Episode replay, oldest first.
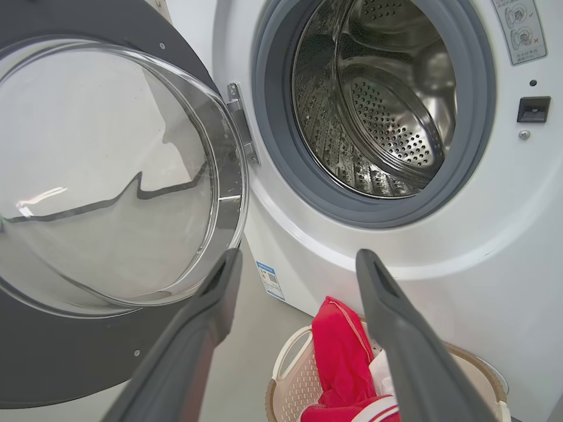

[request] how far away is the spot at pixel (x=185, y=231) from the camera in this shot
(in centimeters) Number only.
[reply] 42.0
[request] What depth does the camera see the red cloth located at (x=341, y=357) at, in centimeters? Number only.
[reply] 48.4
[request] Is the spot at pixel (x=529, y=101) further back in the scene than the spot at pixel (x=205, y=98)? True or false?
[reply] False
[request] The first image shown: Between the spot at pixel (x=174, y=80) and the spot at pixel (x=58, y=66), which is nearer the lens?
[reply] spot at pixel (x=58, y=66)
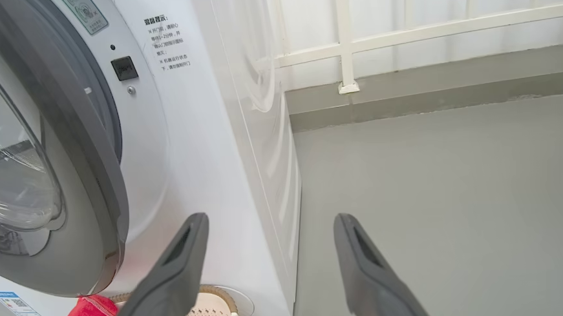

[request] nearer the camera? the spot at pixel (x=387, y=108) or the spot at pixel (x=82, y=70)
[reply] spot at pixel (x=82, y=70)
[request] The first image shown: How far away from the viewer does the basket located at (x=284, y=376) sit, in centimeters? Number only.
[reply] 45.2
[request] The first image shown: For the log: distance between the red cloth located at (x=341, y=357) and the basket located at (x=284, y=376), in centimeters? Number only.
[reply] 10.8
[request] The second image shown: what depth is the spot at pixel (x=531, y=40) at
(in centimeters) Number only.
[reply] 122.8
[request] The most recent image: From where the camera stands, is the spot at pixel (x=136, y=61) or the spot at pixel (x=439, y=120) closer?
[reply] spot at pixel (x=136, y=61)
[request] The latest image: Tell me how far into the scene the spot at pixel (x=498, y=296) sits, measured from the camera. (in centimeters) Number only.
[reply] 51.9
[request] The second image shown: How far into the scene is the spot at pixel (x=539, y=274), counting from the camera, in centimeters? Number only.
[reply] 54.1
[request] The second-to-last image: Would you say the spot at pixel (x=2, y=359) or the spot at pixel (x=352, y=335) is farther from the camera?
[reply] spot at pixel (x=352, y=335)
